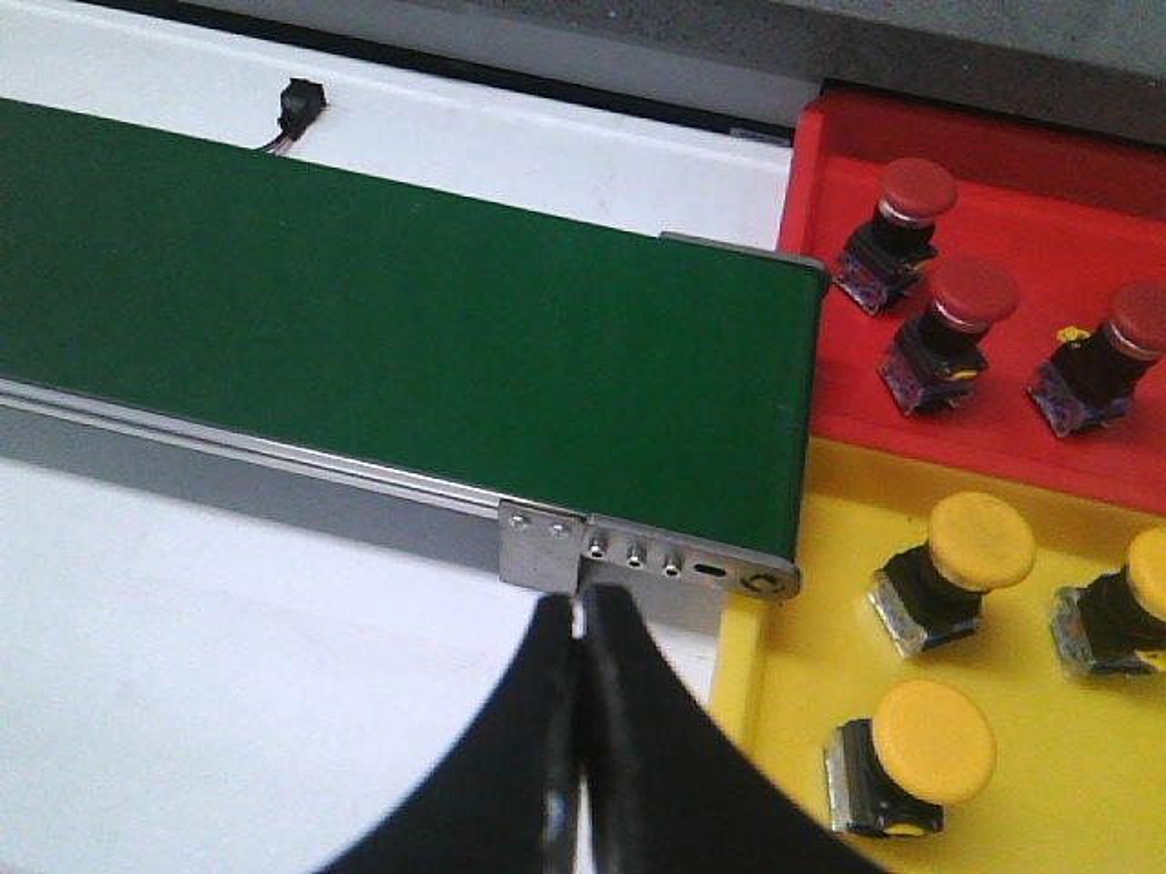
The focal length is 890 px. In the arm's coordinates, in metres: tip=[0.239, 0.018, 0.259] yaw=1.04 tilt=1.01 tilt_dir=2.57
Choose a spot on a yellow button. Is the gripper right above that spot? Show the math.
Yellow button: at (933, 736)
Spot straight below the gripper: below the picture
Gap right in the picture ≈ 0.114 m
Gap up in the picture ≈ 0.046 m
Picture right, in the arm's axes = (cos(yaw), sin(yaw)) = (cos(1.04), sin(1.04)) = (0.506, 0.862)
Picture up, in the arm's axes = (-sin(yaw), cos(yaw)) = (-0.862, 0.506)
Move = gap right * picture right + gap up * picture up = 0.114 * (0.506, 0.862) + 0.046 * (-0.862, 0.506) = (0.018, 0.122) m
New position = tip + move = (0.239, 0.018) + (0.018, 0.122) = (0.257, 0.140) m
Distance to move = sqrt(0.018^2 + 0.122^2) = 0.123 m
Lined up (within 0.02 m)? 0.123 >= 0.02, so no
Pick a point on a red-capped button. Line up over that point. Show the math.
Red-capped button: at (920, 192)
Spot straight below the gripper: below the picture
Gap right in the picture ≈ 0.167 m
Gap up in the picture ≈ 0.296 m
Picture right, in the arm's axes = (cos(yaw), sin(yaw)) = (cos(1.04), sin(1.04)) = (0.506, 0.862)
Picture up, in the arm's axes = (-sin(yaw), cos(yaw)) = (-0.862, 0.506)
Move = gap right * picture right + gap up * picture up = 0.167 * (0.506, 0.862) + 0.296 * (-0.862, 0.506) = (-0.171, 0.294) m
New position = tip + move = (0.239, 0.018) + (-0.171, 0.294) = (0.068, 0.312) m
Distance to move = sqrt((-0.171)^2 + 0.294^2) = 0.340 m
Already lined up (within 0.02 m)? 0.340 >= 0.02, so no
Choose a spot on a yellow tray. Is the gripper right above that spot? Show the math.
Yellow tray: at (1070, 802)
Spot straight below the gripper: below the picture
Gap right in the picture ≈ 0.195 m
Gap up in the picture ≈ 0.046 m
Picture right, in the arm's axes = (cos(yaw), sin(yaw)) = (cos(1.04), sin(1.04)) = (0.506, 0.862)
Picture up, in the arm's axes = (-sin(yaw), cos(yaw)) = (-0.862, 0.506)
Move = gap right * picture right + gap up * picture up = 0.195 * (0.506, 0.862) + 0.046 * (-0.862, 0.506) = (0.059, 0.191) m
New position = tip + move = (0.239, 0.018) + (0.059, 0.191) = (0.298, 0.209) m
Distance to move = sqrt(0.059^2 + 0.191^2) = 0.200 m
Lined up (within 0.02 m)? 0.200 >= 0.02, so no
